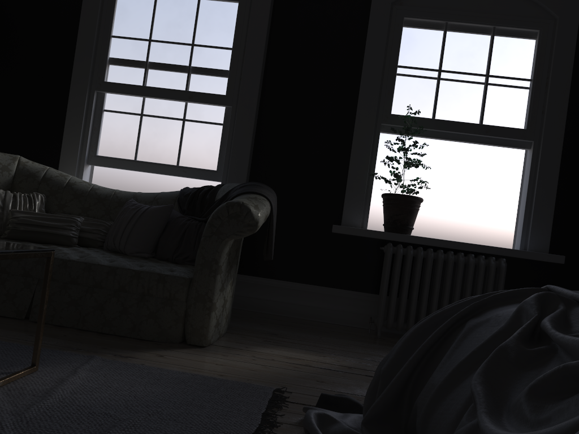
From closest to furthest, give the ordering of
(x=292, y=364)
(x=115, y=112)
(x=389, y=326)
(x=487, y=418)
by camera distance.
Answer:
(x=487, y=418) < (x=292, y=364) < (x=389, y=326) < (x=115, y=112)

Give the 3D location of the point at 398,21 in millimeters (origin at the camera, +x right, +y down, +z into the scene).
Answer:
(1005, -1901, 4627)

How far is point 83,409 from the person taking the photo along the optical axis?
1.92 m

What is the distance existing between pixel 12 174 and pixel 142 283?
1.90 m

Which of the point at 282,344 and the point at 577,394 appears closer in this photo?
the point at 577,394

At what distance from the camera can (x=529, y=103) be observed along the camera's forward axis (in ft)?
14.8

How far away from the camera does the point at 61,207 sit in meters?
4.22

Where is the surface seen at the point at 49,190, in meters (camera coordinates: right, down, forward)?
(-2.04, -0.31, 4.25)

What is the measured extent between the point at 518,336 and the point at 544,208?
3495 mm

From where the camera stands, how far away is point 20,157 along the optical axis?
4331 millimetres

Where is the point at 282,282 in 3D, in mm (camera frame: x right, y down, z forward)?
(-62, 526, 4768)

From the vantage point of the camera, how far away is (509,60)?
14.9ft

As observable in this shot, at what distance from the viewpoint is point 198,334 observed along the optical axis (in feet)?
10.3

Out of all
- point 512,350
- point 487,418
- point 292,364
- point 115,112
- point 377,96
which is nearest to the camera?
point 487,418

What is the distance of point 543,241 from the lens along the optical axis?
14.6 ft

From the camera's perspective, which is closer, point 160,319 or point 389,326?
point 160,319

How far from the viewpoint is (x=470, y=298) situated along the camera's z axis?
2240mm

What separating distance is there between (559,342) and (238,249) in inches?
101

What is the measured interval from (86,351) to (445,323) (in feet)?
6.21

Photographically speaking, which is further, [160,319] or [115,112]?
[115,112]

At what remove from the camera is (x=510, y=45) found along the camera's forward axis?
4.56m

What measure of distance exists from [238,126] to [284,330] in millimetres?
1950

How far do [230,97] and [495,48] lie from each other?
2.47m
